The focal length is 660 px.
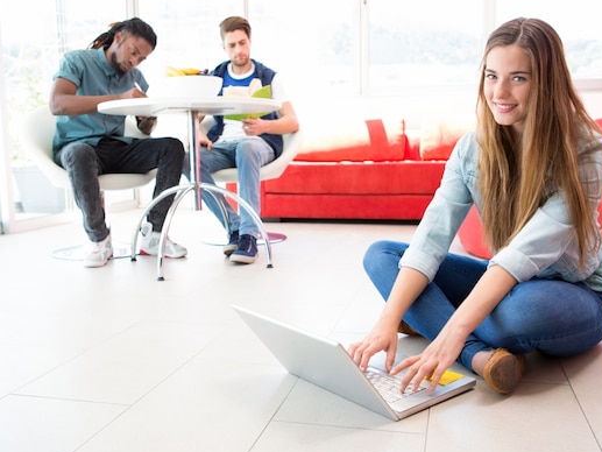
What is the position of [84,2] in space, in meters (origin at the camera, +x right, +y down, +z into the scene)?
(-1.53, -1.58, 4.70)

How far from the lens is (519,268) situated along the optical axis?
127 cm

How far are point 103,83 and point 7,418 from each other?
1998mm

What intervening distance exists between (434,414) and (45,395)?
80cm

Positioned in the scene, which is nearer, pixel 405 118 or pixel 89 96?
pixel 89 96

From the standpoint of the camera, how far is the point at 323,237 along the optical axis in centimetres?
362

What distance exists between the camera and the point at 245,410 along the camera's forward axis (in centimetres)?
130

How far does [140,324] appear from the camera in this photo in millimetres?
1924

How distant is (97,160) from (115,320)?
1.10 meters

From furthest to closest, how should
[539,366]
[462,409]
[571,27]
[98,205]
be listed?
[571,27] → [98,205] → [539,366] → [462,409]

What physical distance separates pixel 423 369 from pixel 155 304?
3.87 ft

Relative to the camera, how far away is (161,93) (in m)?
2.64

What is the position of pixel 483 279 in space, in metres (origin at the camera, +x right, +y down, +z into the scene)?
(0.36, 0.10, 1.30)

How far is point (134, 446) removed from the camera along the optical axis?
1142 mm

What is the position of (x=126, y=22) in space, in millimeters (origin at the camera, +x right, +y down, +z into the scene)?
(-762, -886, 2889)

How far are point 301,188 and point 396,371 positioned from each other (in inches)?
123

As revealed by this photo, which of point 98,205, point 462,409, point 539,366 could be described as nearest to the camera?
point 462,409

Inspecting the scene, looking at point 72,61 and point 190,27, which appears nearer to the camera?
point 72,61

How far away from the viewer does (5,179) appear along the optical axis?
384cm

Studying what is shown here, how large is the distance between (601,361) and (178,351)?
1024 mm

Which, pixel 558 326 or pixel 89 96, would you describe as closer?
pixel 558 326

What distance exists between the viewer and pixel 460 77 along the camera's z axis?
504 cm

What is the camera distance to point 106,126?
300 centimetres
